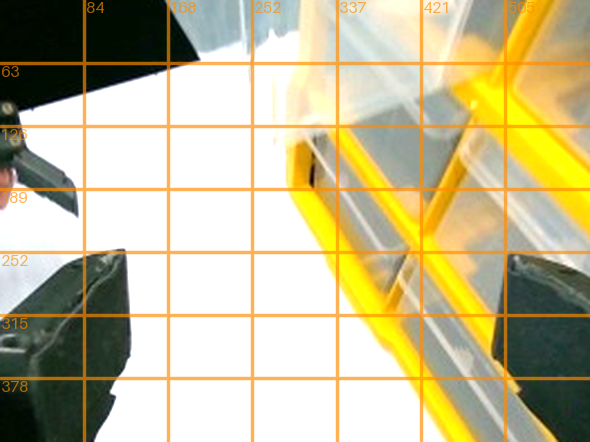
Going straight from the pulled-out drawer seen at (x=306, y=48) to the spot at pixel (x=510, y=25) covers 8 centimeters.
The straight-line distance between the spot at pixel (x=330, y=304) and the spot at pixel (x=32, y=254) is 24 centimeters.
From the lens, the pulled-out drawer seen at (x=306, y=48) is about 13 centimeters away.
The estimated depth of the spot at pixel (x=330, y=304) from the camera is 37 centimeters.
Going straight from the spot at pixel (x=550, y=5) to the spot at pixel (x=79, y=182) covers 37 centimeters.
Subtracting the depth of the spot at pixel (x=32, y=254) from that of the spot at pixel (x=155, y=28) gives 69 centimeters.
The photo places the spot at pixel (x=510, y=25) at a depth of 16 centimeters.
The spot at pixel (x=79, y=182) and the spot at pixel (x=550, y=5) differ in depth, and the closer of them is the spot at pixel (x=550, y=5).
